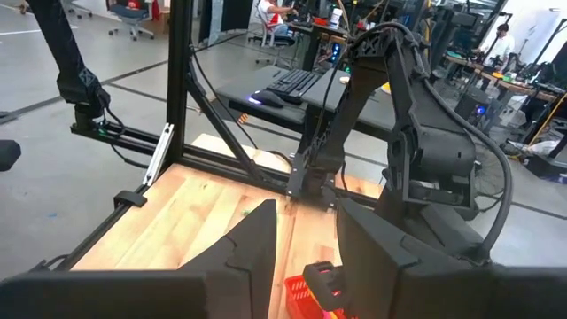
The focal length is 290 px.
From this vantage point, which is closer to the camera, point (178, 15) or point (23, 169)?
point (178, 15)

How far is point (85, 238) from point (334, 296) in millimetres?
456

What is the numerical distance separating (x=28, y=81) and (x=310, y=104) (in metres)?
3.019

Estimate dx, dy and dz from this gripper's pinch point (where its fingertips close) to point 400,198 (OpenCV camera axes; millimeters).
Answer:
(102, 16, 161)

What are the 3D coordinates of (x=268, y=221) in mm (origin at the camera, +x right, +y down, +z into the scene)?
(-3, 17, 83)

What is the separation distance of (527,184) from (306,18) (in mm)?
3483

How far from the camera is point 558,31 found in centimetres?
433.6

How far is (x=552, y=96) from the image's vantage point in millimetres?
3763

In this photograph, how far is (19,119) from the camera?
214.0cm

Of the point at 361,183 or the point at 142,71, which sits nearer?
the point at 361,183

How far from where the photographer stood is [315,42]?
3611mm

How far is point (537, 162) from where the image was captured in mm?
3628

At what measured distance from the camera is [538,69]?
169.74 inches

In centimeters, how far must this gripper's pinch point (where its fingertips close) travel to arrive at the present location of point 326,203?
61.7

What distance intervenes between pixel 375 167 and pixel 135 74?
2.937 m

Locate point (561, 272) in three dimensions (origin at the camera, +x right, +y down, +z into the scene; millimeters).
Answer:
(35, 14, 36)

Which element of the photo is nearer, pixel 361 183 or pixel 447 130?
pixel 447 130

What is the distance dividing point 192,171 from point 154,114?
88.93 inches

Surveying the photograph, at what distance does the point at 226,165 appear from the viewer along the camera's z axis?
76.2 centimetres

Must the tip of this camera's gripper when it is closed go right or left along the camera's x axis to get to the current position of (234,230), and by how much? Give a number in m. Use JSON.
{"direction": "left", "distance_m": 0.023}

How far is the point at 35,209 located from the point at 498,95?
240.57 inches

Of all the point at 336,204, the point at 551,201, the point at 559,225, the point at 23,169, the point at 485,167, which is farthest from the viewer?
the point at 551,201

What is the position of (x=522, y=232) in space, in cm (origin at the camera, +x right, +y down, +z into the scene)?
(208.9, 61.1, 245.0)

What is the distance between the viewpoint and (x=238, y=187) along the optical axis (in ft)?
2.338

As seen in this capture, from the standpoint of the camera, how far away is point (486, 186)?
242.5 centimetres

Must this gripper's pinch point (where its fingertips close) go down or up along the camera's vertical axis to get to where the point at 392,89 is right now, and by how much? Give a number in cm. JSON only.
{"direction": "up", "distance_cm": 10.8}

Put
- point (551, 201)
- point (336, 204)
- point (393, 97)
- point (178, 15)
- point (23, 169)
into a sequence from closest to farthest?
point (393, 97)
point (178, 15)
point (336, 204)
point (23, 169)
point (551, 201)
